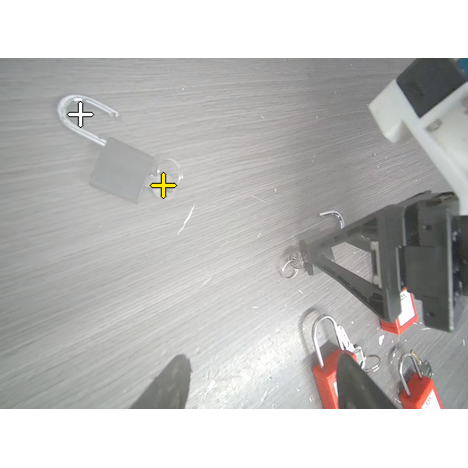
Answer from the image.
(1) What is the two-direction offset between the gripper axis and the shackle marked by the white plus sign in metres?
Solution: 0.114 meters to the left, 0.089 meters up
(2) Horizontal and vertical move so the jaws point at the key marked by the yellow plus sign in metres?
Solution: 0.066 meters to the left, 0.047 meters up
